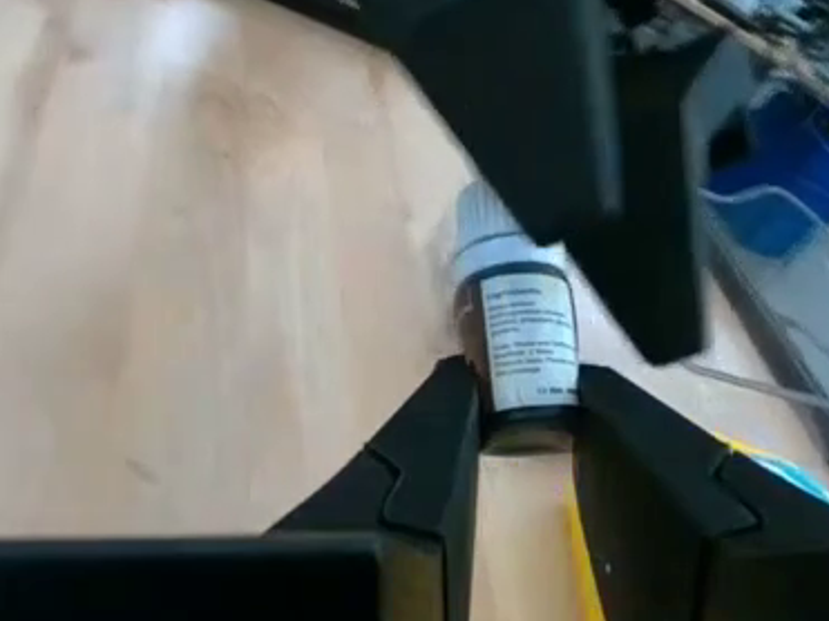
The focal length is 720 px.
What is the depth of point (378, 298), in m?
0.358
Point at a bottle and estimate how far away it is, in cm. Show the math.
Pixel: (515, 307)
Edge pixels: (457, 322), (573, 311)
Apparent size = √((573 - 457)² + (322 - 311)²) = 117 px
Physical size ≈ 1.6 cm
Distance = focal length × physical size / apparent size = 720 × 1.6 / 117 = 9.8 cm
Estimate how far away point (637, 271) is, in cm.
12.9
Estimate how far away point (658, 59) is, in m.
0.153
